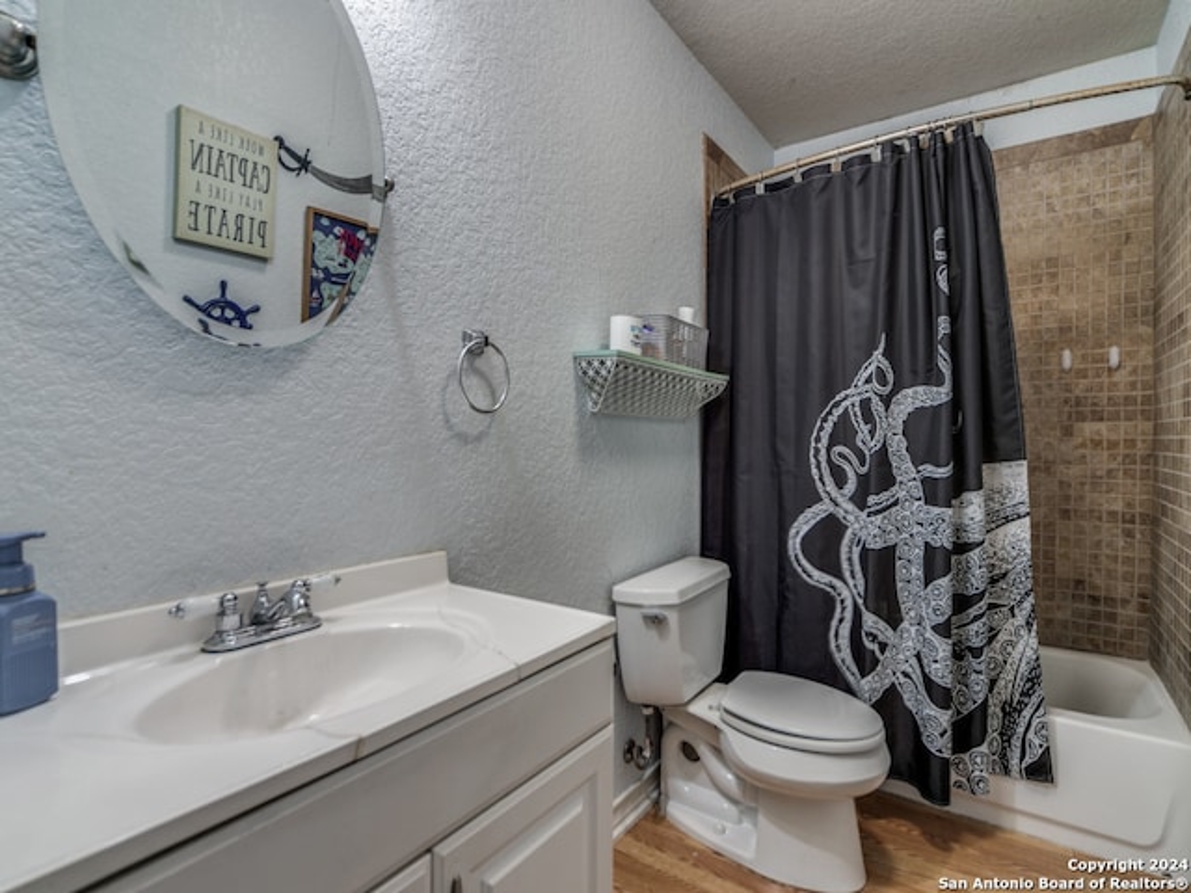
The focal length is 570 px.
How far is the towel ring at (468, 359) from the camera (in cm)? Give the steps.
Edges: (481, 330), (481, 415)
Real size ≈ 17.6 cm
Size in pixels = 415 − 330 = 85 px
Distance = focal length × real size ÷ size in pixels = 570 × 17.6 ÷ 85 = 118.0 cm
